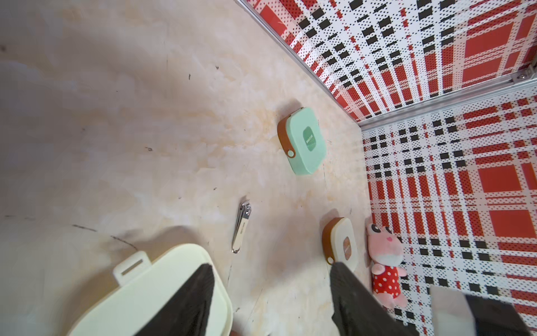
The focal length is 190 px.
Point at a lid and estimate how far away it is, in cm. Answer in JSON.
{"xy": [306, 139], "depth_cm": 34.7}
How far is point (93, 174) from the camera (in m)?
0.144
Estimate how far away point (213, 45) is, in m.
0.253
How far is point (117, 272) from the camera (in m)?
0.142
